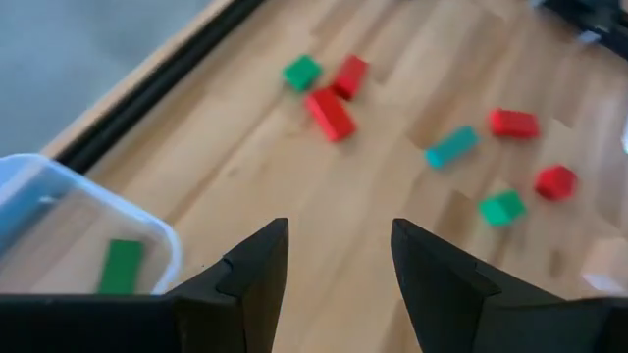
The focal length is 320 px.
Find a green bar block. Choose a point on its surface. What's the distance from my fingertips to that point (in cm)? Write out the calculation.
Where the fingertips would meet: pixel (345, 235), depth ~ 11.0 cm
Green bar block: pixel (502, 207), depth ~ 34.9 cm
Ahead = object depth - fingertip depth = 34.9 - 11.0 = 23.9 cm
Right of the fingertips ~ 19.7 cm
Down from the fingertips ~ 1.2 cm
Straight-line distance = sqrt(ahead**2 + right**2 + down**2) = sqrt(23.9**2 + 19.7**2 + 1.2**2) = 31.0 cm
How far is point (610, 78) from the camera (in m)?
0.501
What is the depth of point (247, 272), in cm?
6.7
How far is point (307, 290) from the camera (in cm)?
30.9
